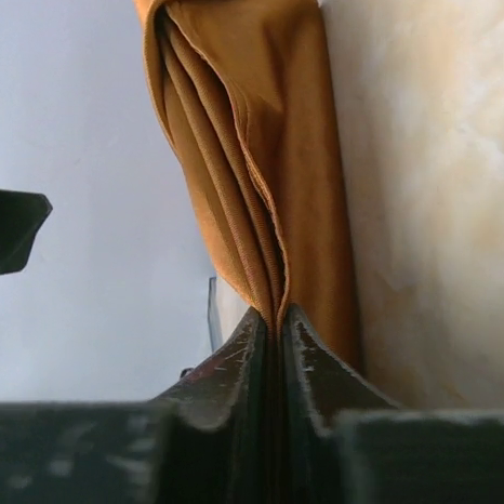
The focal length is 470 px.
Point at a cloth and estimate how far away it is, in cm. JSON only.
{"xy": [234, 36], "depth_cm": 16.4}
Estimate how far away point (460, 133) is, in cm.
11.1
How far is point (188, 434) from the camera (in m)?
0.033
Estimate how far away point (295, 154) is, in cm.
16.2
